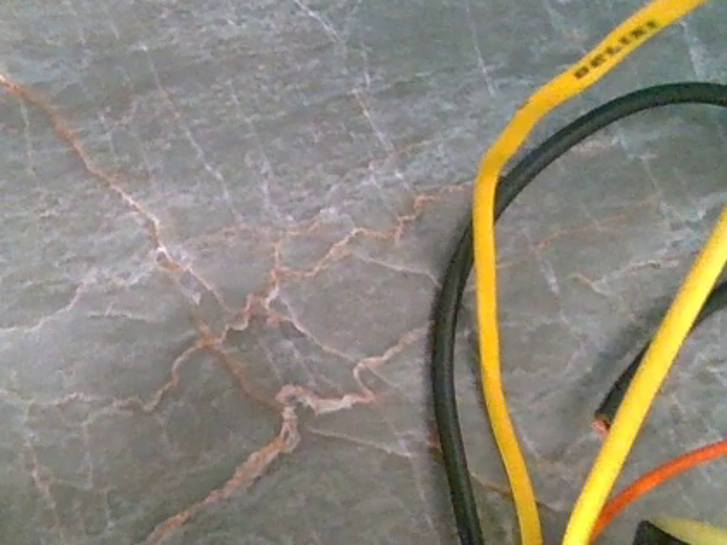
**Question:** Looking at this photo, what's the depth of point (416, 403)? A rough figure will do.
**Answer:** 105 mm

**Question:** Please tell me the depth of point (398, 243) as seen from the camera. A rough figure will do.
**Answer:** 107 mm

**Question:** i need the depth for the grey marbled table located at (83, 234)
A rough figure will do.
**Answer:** 97 mm

